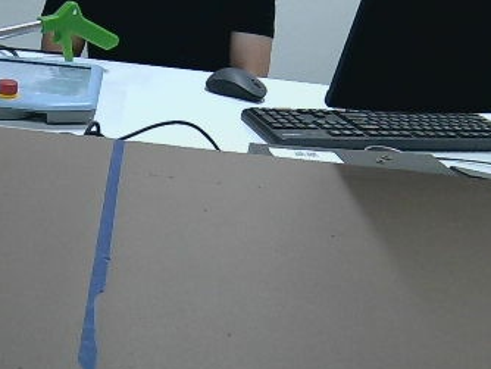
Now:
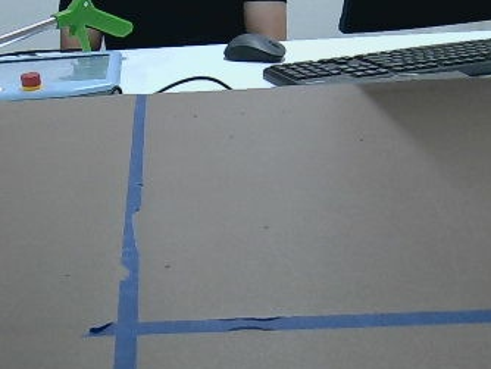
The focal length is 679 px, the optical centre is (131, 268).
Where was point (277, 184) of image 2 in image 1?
[244, 280]
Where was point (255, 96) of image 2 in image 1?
[233, 161]
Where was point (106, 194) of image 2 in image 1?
[71, 266]
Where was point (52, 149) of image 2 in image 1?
[20, 196]
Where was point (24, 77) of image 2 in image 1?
[0, 83]
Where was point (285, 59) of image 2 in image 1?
[265, 101]
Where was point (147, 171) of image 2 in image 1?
[116, 241]
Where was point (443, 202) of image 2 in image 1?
[404, 328]
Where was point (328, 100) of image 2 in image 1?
[304, 180]
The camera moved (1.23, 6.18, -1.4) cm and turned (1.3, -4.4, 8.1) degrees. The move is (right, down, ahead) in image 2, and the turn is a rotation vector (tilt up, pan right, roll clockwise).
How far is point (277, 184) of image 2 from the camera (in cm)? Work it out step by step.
In image 1: (244, 280)
Lens distortion: small
With the camera's turn undone = (244, 280) rotated by (-1.3, 4.4, -8.1) degrees = (300, 276)
Shift in y = 276 - 184 = 92 px
Pixels from centre = 276 - 268 = 8 px
Depth = (focal length * move down - pixels from centre * move ahead) / shift = (679 * 6.18 - 8 * (-1.4)) / 92 = (4196.22 - (-11.2)) / 92 = 4207.42 / 92 = 45.7 cm
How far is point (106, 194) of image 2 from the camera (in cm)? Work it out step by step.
In image 1: (71, 266)
Lens distortion: small
With the camera's turn undone = (71, 266) rotated by (-1.3, 4.4, -8.1) degrees = (125, 286)
Shift in y = 286 - 194 = 92 px
Pixels from centre = 286 - 268 = 18 px
Depth = (focal length * move down - pixels from centre * move ahead) / shift = (679 * 6.18 - 18 * (-1.4)) / 92 = (4196.22 - (-25.2)) / 92 = 4221.42 / 92 = 45.9 cm
